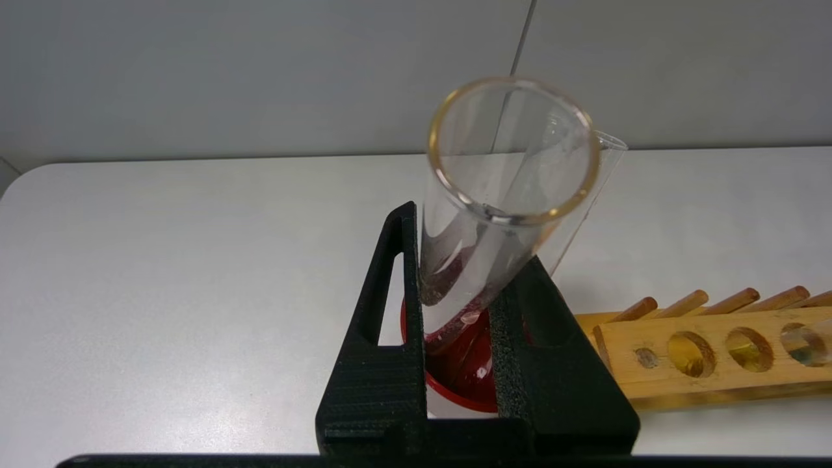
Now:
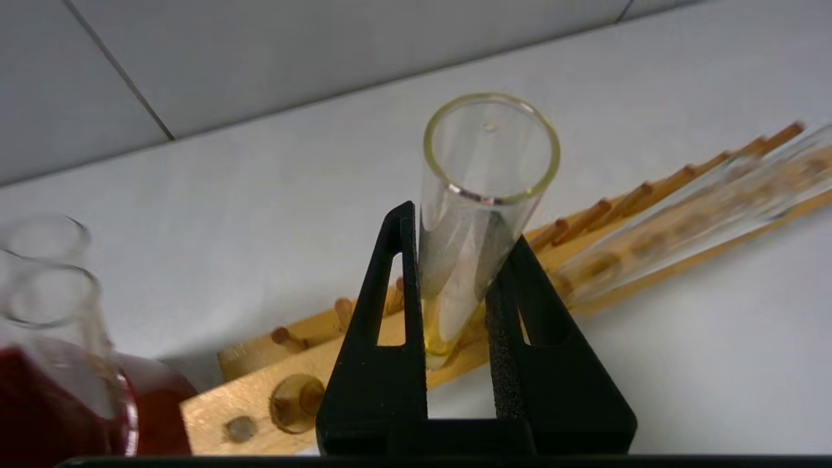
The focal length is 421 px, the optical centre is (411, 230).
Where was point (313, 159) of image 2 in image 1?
[600, 192]
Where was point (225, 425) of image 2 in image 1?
[633, 351]
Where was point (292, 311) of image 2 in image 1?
[583, 306]
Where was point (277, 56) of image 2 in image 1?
[609, 104]
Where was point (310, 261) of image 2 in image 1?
[598, 270]
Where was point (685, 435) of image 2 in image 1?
out of view
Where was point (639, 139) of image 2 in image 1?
out of view
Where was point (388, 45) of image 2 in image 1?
[688, 115]
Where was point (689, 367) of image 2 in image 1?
out of view
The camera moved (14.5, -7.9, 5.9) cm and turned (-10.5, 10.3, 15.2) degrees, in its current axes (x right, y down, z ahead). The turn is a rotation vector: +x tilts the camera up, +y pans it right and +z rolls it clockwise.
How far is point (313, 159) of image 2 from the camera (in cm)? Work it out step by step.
In image 1: (600, 192)
Lens distortion: small
Corrected for the turn = (600, 192) rotated by (10.5, -10.3, -15.2) degrees = (496, 79)
Disparity in x = 496 - 313 = 183 px
Pixels from centre = 496 - 411 = 85 px
Depth = (focal length * move right - pixels from centre * move ahead) / disparity = (421 * 14.5 - 85 * 5.9) / 183 = (6104.5 - 501.5) / 183 = 5603 / 183 = 30.6 cm
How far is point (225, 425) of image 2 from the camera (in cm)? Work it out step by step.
In image 1: (633, 351)
Lens distortion: small
Corrected for the turn = (633, 351) rotated by (10.5, -10.3, -15.2) degrees = (552, 219)
Disparity in x = 552 - 225 = 327 px
Pixels from centre = 552 - 411 = 141 px
Depth = (focal length * move right - pixels from centre * move ahead) / disparity = (421 * 14.5 - 141 * 5.9) / 327 = (6104.5 - 831.9) / 327 = 5272.6 / 327 = 16.1 cm
